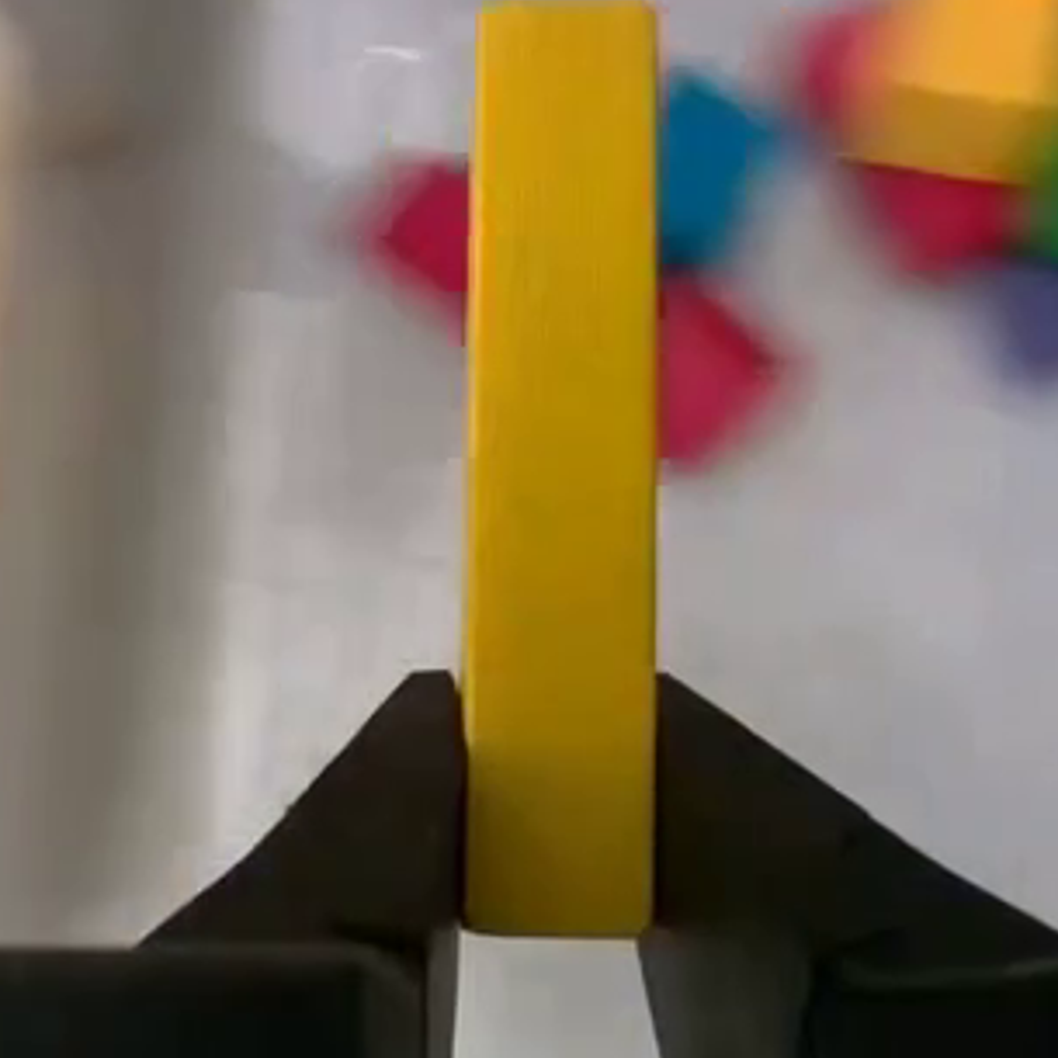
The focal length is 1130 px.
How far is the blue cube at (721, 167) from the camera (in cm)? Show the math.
True size ~ 3.4 cm
Edge pixels: (721, 84), (721, 258)
Apparent size = 258 - 84 = 174 px
Depth = focal length * true size / apparent size = 1130 * 3.4 / 174 = 22.1 cm
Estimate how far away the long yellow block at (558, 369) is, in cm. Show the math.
True size ~ 7.2 cm
Edge pixels: (558, 1), (558, 934)
Apparent size = 934 - 1 = 933 px
Depth = focal length * true size / apparent size = 1130 * 7.2 / 933 = 8.7 cm
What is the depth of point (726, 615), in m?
0.236
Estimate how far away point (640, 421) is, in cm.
8.5
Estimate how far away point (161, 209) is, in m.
0.265
